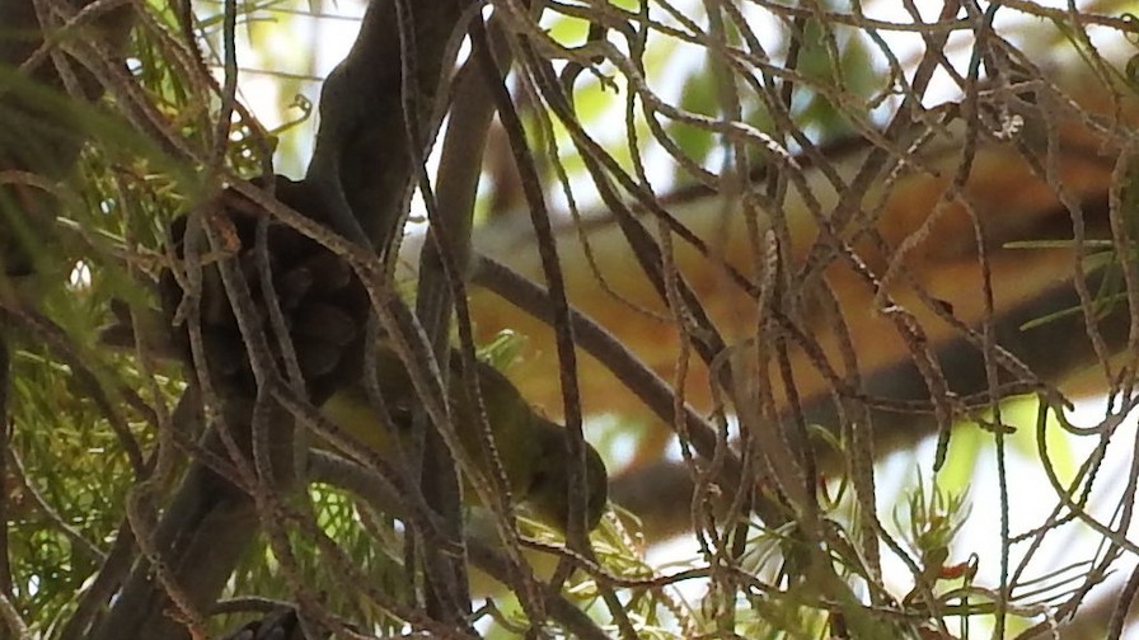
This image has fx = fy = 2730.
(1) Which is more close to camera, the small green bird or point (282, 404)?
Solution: Point (282, 404)
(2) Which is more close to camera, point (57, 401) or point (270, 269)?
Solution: Point (270, 269)
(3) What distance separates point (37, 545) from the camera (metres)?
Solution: 0.897m
